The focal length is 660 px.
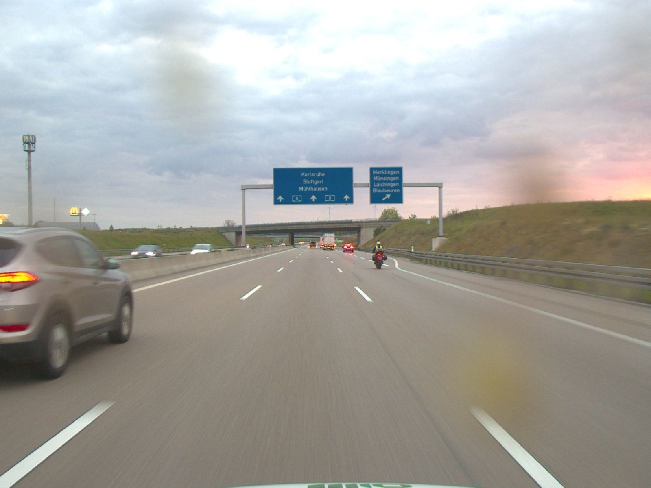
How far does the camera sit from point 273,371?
787 cm

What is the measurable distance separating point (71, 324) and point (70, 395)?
1.40 m

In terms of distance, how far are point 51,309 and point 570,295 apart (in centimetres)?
1668

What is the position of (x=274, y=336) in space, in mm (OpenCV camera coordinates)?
(-841, 1469, 10943)

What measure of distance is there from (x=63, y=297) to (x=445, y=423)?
441 centimetres

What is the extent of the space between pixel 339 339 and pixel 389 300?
7.33 m

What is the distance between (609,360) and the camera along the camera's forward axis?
8845mm

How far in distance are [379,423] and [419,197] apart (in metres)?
70.0

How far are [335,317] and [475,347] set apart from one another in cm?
437

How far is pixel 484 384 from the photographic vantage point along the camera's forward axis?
7244 mm

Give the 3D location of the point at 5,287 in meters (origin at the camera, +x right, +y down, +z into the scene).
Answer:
(-2.99, 0.39, 6.13)

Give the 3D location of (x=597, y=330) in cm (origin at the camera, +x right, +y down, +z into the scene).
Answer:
(497, 151, 1201)

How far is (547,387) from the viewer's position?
7.14 metres

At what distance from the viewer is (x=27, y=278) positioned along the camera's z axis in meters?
6.71

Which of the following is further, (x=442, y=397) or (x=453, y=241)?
(x=453, y=241)

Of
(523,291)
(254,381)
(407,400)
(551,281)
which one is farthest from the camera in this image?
(551,281)

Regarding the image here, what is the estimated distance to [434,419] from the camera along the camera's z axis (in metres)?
5.78

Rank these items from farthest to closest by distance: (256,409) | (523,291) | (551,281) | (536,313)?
1. (551,281)
2. (523,291)
3. (536,313)
4. (256,409)

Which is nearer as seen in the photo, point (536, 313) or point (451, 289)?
point (536, 313)

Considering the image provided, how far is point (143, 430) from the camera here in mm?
5424

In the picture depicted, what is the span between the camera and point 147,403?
6236mm

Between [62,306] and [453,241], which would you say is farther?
[453,241]

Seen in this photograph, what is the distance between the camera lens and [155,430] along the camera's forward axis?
5377 millimetres
